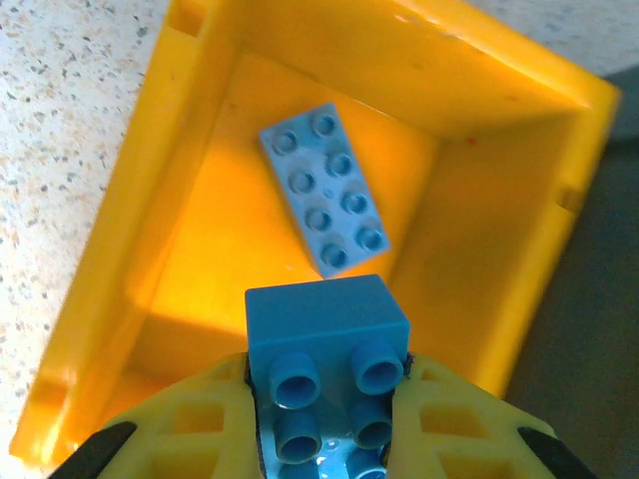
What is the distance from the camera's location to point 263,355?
7.0cm

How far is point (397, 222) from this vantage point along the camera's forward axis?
7.12 inches

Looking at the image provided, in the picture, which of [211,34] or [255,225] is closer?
[211,34]

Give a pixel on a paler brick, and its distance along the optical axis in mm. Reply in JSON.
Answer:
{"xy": [324, 189], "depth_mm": 152}

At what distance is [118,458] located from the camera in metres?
0.053

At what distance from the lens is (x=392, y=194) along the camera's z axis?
0.179 meters

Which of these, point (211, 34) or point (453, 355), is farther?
point (453, 355)

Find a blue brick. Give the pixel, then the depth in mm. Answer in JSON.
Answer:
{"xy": [324, 324], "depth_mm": 72}

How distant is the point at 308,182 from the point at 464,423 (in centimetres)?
10.6

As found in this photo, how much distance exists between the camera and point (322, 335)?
0.070 meters

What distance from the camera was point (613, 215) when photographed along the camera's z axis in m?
0.109

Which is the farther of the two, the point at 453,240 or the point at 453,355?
the point at 453,240

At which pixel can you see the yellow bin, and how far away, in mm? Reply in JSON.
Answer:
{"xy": [478, 96], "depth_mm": 123}

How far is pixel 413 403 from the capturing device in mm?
69

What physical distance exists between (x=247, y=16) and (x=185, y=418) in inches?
4.57

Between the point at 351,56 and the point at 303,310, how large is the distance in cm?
9.2

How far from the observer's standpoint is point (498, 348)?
11.4 cm

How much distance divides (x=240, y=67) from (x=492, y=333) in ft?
0.441

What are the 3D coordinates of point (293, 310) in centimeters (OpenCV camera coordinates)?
(-0.5, 1.4, 7.7)

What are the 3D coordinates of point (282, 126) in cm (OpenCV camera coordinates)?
(-1.4, -4.2, 14.6)
